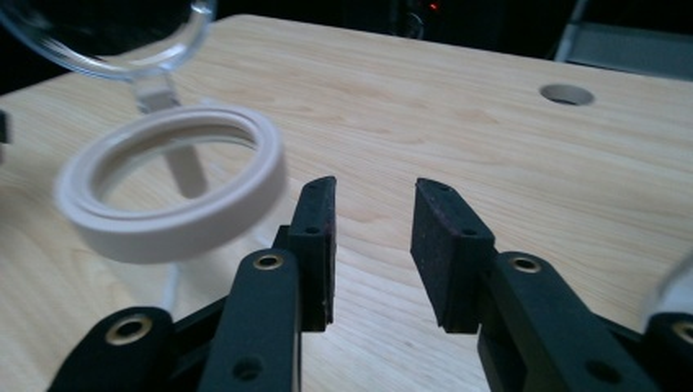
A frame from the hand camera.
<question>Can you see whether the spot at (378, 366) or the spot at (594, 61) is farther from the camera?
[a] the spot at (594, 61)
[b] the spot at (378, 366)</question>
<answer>[a]</answer>
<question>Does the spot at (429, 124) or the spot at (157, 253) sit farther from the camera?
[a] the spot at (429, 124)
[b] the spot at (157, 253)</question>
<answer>[a]</answer>
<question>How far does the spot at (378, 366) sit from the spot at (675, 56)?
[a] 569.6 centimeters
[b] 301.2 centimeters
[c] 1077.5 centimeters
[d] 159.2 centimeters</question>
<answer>[d]</answer>
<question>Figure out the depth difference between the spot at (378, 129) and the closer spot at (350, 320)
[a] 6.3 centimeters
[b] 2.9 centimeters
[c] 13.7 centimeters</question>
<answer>[c]</answer>
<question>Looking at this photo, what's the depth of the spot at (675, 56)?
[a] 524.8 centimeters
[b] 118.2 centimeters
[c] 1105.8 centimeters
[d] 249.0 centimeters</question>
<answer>[b]</answer>
